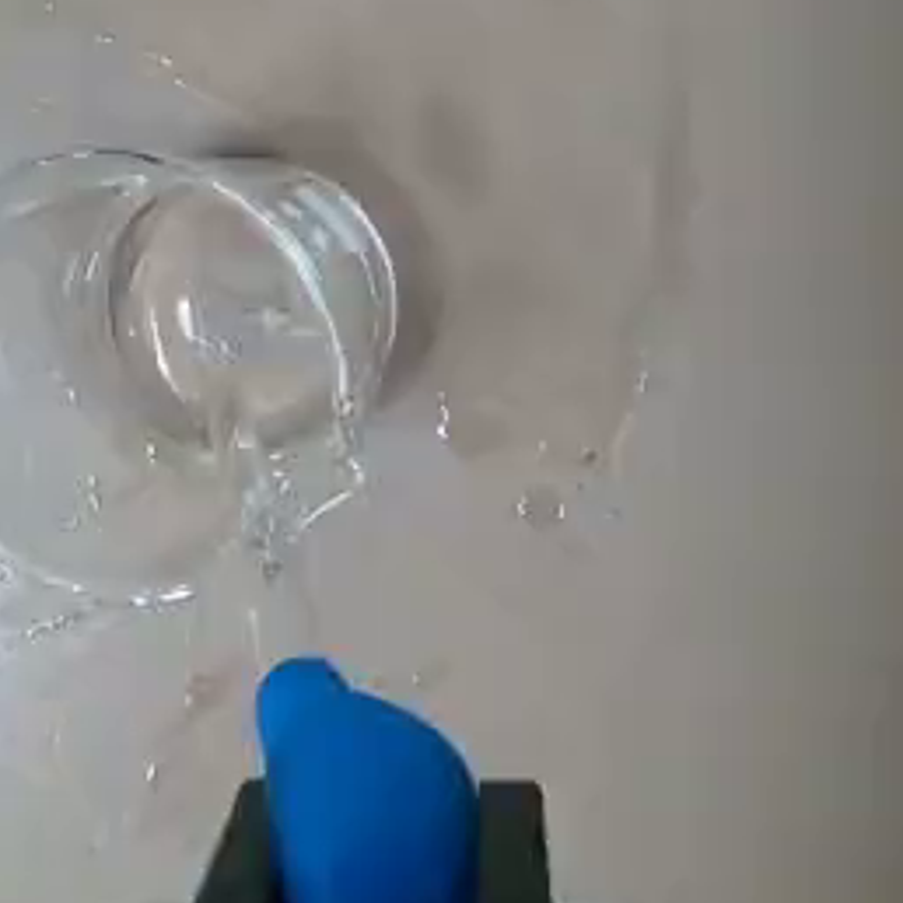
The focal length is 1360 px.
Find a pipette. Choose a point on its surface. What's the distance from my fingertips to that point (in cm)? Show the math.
Where the fingertips would meet: pixel (396, 845), depth ≈ 15.6 cm
Pipette: pixel (365, 855), depth ≈ 13.1 cm
Forward = object depth - fingertip depth = 13.1 - 15.6 = -2.5 cm
Right of the fingertips ≈ -0.2 cm
Down from the fingertips ≈ -0.8 cm
Straight-line distance = √(forward² + right² + down²) = √((-2.5)² + (-0.2)² + (-0.8)²) = 2.6 cm
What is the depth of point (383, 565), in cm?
39.7
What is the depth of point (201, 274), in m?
0.382
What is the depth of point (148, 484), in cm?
39.6
